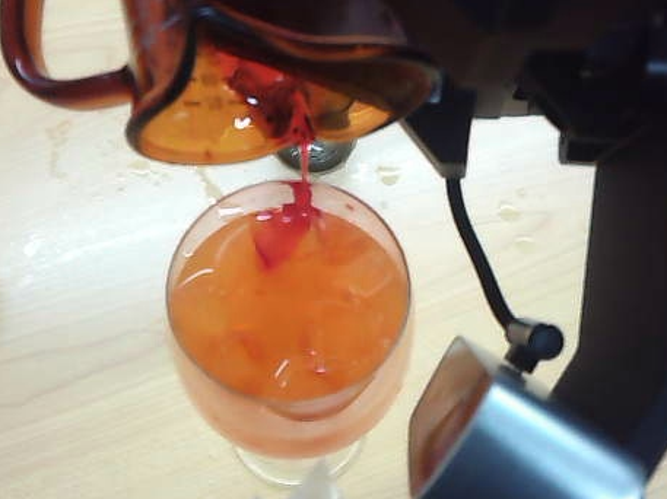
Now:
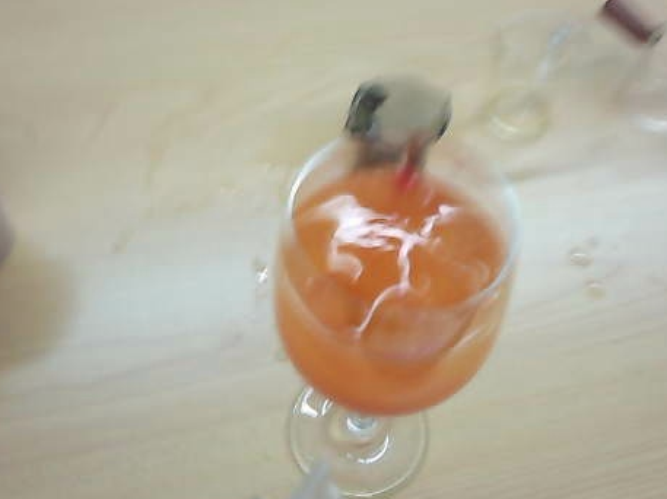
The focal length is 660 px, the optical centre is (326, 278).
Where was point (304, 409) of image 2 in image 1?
hidden
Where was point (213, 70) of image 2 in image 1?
[111, 34]
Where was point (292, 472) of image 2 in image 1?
[237, 467]
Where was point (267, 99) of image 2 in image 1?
hidden
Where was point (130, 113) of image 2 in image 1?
[25, 94]
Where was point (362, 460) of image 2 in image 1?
hidden
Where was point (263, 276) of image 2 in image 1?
hidden
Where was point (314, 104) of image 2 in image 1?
hidden
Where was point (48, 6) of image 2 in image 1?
out of view
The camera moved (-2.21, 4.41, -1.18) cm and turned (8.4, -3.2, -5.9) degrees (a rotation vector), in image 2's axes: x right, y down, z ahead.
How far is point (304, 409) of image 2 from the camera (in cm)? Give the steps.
Match in image 1: hidden, so can't triangulate
Depth by eye: about 35.9 cm
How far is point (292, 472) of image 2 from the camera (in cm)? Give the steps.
Match in image 1: (237, 467)
Lens distortion: small
Without the rotation = (237, 467) rotated by (-8.4, 3.2, 5.9) degrees = (246, 566)
Parallax in y = 566 - 472 = 94 px
Pixels from centre = 566 - 278 = 288 px
Depth = (focal length * move down - pixels from centre * move ahead) / parallax = (660 * 4.41 - 288 * (-1.18)) / 94 = (2910.6 - (-339.84)) / 94 = 3250.44 / 94 = 34.6 cm
